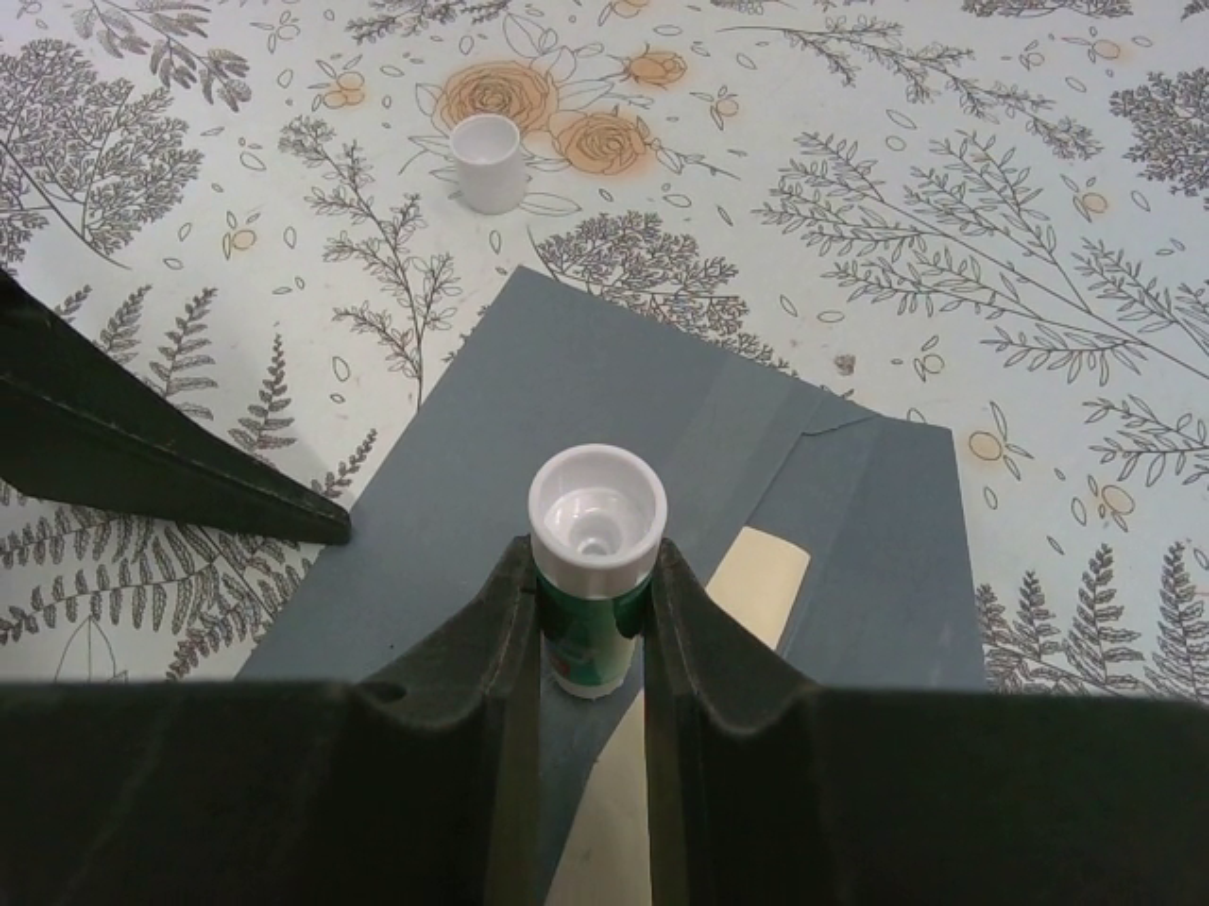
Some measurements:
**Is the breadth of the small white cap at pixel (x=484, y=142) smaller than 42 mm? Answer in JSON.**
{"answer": true}

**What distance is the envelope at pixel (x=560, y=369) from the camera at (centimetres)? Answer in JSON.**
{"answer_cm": 20.2}

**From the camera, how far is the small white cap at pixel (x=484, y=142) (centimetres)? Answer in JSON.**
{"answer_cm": 21.6}

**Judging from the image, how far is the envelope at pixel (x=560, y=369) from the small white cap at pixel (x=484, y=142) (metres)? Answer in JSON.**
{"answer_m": 0.073}

